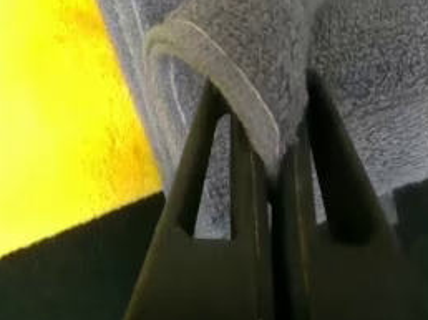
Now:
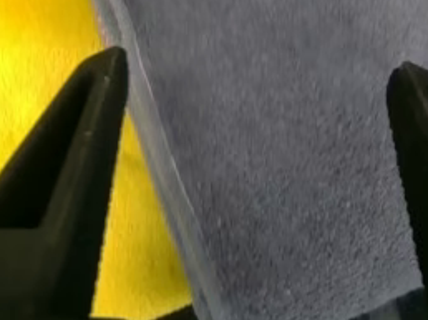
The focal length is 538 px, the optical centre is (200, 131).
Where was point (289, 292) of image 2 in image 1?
hidden
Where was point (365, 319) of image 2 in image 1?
hidden
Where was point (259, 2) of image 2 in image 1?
out of view
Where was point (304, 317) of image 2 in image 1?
hidden
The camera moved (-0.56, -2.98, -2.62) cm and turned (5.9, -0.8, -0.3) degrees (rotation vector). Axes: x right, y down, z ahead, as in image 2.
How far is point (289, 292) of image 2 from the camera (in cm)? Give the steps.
Same point in image 1: hidden, so can't triangulate
Depth by eye ≈ 18.5 cm
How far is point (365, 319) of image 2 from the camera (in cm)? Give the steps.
Same point in image 1: hidden, so can't triangulate
Depth by eye ≈ 21.1 cm
